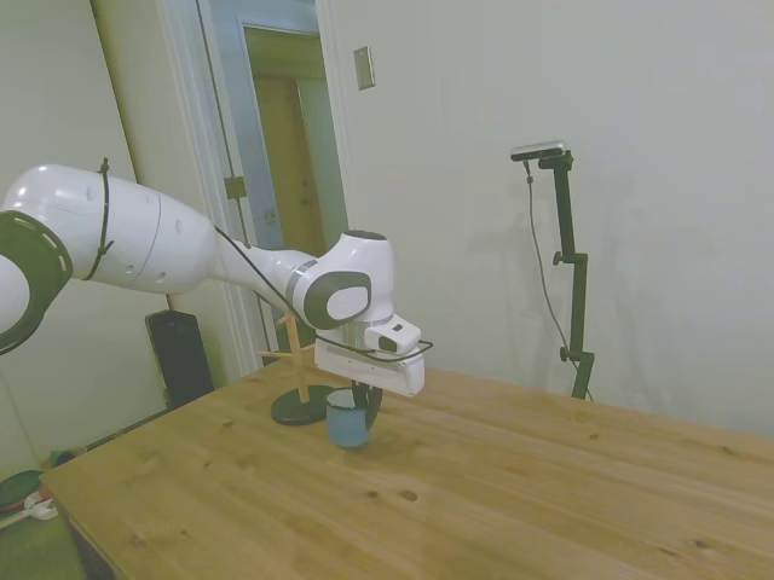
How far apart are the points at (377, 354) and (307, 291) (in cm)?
17.2
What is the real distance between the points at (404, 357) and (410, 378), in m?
0.037
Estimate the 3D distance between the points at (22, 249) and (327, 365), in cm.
52.0
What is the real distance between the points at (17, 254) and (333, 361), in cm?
51.6
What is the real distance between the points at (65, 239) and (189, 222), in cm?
11.3
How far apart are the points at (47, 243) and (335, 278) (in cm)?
33.1
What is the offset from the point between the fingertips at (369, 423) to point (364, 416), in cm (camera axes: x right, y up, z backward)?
-0.8, 1.7, 1.6
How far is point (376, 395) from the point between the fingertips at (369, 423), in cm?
7.0
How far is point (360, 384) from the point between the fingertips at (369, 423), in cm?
8.4
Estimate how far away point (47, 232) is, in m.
0.396
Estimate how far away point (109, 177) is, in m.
0.466
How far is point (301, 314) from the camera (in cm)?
65.3
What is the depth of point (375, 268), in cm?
70.0
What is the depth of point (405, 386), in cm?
74.9
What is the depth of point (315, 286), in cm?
63.8
